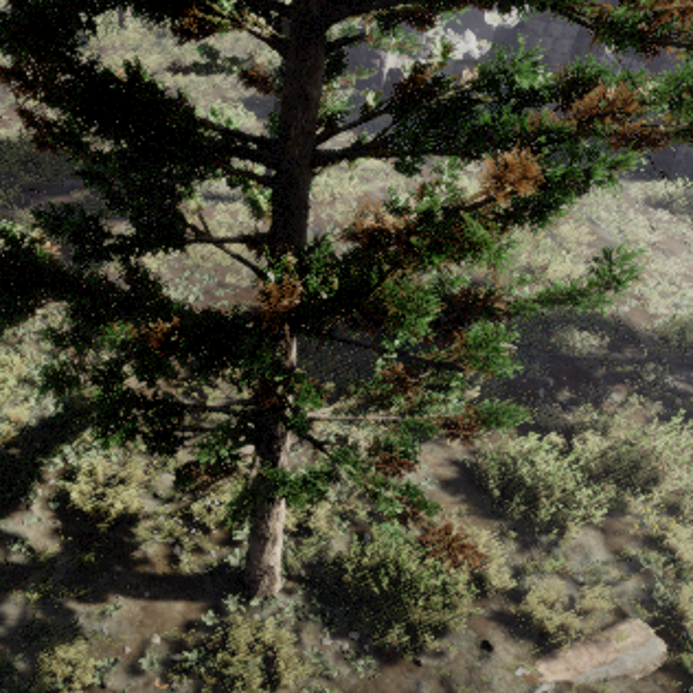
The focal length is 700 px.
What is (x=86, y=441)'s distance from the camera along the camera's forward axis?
8.81 m

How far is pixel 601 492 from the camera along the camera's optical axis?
30.5ft

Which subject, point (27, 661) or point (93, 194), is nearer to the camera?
point (27, 661)

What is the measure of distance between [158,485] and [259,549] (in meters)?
2.17

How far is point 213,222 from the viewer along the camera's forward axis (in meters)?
14.8

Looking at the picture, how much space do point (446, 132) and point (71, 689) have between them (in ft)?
18.6

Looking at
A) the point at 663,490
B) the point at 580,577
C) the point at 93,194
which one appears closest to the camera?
the point at 580,577

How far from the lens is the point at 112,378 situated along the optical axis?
13.2ft

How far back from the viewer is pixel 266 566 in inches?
279

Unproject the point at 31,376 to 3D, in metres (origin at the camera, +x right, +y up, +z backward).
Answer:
(-4.56, -0.44, -9.60)

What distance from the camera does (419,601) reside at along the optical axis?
23.1 ft

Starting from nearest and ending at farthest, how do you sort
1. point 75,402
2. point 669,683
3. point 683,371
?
1. point 669,683
2. point 75,402
3. point 683,371

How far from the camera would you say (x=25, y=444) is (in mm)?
8527

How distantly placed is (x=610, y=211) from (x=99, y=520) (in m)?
14.8

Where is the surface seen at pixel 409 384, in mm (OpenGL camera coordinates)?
(387, -297, -4903)

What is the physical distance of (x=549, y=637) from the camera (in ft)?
25.2

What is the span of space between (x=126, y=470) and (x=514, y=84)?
5826 millimetres

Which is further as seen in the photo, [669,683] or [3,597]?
[669,683]

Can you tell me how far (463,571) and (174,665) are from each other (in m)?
3.31

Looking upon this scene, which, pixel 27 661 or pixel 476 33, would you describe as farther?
pixel 476 33

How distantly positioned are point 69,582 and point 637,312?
11.8 m

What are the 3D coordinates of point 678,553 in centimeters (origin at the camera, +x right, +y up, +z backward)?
(396, -261, -904)

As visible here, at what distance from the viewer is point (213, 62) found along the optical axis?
45.1 feet
